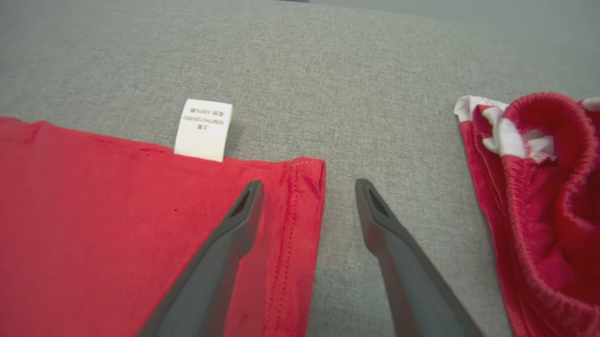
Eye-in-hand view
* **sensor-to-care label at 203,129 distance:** 12.5 centimetres
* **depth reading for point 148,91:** 15.6 centimetres
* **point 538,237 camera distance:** 10.6 centimetres
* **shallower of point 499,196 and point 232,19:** point 499,196
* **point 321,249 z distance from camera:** 11.4 centimetres
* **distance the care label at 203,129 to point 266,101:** 4.8 centimetres
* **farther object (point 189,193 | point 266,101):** point 266,101
